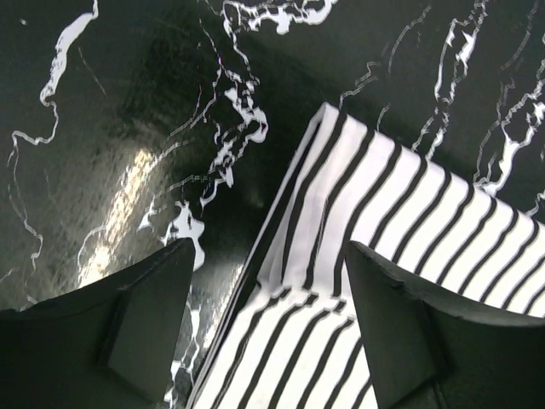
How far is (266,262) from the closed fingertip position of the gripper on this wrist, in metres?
0.03

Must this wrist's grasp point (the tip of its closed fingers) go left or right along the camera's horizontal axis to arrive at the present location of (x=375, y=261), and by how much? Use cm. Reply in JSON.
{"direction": "right", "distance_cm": 3.7}

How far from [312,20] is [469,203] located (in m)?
0.14

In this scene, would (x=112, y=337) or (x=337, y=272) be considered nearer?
(x=112, y=337)

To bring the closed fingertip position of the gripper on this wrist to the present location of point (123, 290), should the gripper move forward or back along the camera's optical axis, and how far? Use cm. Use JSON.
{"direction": "back", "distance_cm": 6.3}

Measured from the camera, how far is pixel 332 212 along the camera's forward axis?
18.8 centimetres

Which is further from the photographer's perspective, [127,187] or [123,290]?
[127,187]

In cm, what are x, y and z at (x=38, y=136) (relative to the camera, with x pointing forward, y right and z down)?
(16.2, -11.6, -3.5)

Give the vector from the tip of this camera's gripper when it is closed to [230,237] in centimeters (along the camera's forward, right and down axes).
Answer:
(3.9, -2.3, -0.3)

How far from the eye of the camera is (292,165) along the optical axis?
0.606 ft

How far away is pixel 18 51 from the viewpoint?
154 mm

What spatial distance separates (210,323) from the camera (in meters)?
0.20

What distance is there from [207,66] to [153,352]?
5.31 inches

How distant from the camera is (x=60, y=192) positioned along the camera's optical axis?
168mm

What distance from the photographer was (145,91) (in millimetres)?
166

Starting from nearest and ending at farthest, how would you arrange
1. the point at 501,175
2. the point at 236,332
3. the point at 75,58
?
the point at 75,58, the point at 236,332, the point at 501,175

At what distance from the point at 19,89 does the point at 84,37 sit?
0.132 feet

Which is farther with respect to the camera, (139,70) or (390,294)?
(139,70)

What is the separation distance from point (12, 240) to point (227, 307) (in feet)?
0.39

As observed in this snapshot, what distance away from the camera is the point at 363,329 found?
0.12 m

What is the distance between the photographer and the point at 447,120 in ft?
0.65

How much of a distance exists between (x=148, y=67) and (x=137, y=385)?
142 millimetres

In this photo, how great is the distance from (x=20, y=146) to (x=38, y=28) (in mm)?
56

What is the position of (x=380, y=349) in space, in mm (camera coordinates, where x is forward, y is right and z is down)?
(104, 33, 45)

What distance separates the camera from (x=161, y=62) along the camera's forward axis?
6.51 inches

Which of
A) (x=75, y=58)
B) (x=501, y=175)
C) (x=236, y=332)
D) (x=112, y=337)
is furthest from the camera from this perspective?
(x=501, y=175)

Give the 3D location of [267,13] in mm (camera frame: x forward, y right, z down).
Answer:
(169, -3, -100)
